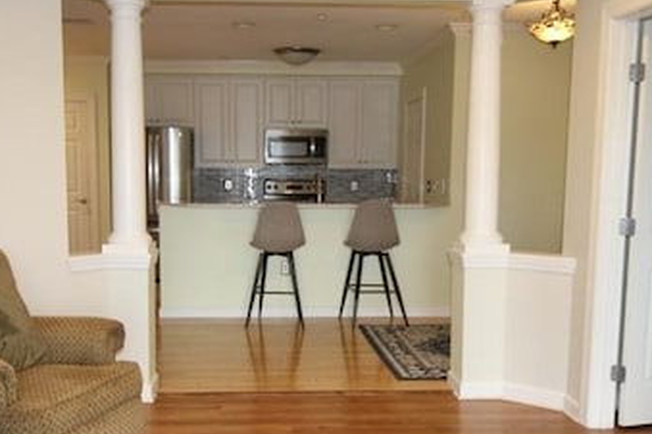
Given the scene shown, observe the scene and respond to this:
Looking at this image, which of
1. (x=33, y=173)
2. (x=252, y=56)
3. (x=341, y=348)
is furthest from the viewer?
(x=252, y=56)

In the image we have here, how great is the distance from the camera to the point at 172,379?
4.66 m

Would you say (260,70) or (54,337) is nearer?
(54,337)

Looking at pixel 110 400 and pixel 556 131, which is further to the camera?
pixel 556 131

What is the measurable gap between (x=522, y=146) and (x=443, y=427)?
317cm

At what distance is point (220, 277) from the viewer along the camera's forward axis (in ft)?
21.7

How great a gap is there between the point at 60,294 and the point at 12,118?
0.90 m

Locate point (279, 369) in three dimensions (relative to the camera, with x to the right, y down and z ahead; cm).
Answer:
(-29, 97, 491)

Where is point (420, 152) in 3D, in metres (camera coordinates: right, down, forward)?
(0.89, -0.60, 7.58)

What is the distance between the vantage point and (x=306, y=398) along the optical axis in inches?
170

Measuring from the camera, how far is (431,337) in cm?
594

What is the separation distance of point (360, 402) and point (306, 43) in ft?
12.6

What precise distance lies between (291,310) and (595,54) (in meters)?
3.57

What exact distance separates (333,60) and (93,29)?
8.21 ft

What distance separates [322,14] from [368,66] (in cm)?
256

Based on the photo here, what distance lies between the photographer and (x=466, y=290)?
14.3 ft

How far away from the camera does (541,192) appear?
6.46m

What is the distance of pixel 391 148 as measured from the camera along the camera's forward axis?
8517 millimetres

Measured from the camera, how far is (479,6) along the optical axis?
4.35 m

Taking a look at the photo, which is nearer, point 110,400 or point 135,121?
point 110,400

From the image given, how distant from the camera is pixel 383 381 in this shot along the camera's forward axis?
15.4ft

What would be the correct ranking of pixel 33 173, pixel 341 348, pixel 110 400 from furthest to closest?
pixel 341 348, pixel 33 173, pixel 110 400

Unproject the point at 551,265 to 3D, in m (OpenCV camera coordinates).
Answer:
(1.18, 0.26, 4.18)
